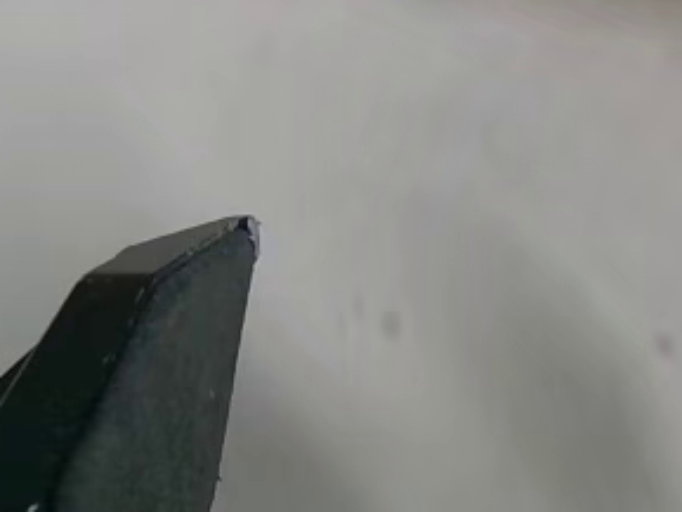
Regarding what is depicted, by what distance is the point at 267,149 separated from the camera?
0.586 ft

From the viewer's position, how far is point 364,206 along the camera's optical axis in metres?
0.173

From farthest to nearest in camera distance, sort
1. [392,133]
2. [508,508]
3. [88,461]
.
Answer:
[392,133], [508,508], [88,461]

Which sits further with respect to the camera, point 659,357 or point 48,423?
point 659,357

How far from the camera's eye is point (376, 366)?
0.500 ft

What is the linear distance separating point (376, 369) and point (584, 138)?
0.073 m

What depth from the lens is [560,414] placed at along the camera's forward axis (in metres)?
0.150

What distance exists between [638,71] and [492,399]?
9.5 centimetres

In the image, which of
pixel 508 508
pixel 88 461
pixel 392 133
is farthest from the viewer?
pixel 392 133

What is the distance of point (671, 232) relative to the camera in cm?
17.6

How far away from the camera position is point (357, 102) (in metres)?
0.189

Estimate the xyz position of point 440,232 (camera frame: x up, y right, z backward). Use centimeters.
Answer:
(0.4, 1.8, -17.1)

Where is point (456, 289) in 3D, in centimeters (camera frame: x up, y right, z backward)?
(-0.6, 2.1, -16.4)

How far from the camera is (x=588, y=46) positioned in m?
0.207

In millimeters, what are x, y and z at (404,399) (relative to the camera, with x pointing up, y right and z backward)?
(-23, 10, -149)

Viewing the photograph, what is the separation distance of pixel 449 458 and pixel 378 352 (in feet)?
0.069

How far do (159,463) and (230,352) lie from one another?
2.2cm

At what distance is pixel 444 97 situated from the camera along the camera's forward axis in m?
0.192

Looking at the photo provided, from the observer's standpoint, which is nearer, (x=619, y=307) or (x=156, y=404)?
(x=156, y=404)

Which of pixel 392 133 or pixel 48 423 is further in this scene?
pixel 392 133

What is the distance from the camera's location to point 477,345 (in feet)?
0.515

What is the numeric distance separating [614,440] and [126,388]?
98 millimetres

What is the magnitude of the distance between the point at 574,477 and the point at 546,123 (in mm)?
79
